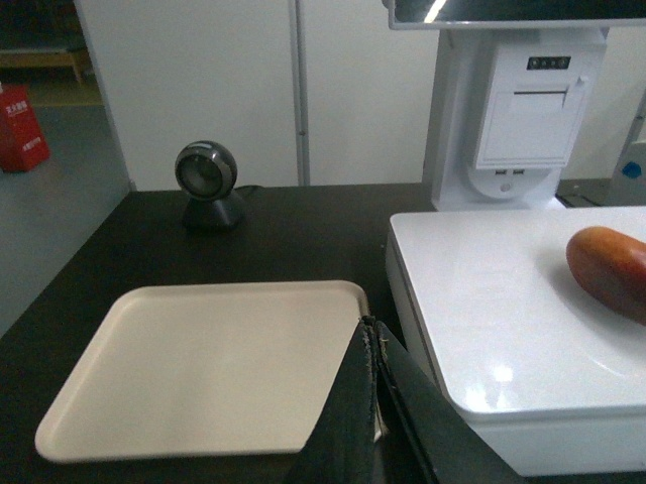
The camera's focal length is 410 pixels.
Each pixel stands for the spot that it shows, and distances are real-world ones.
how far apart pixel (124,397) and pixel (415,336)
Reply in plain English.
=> About 277 millimetres apart.
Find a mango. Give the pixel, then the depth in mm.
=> (612,270), 326 millimetres
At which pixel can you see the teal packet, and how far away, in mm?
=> I don't see any teal packet in this image.
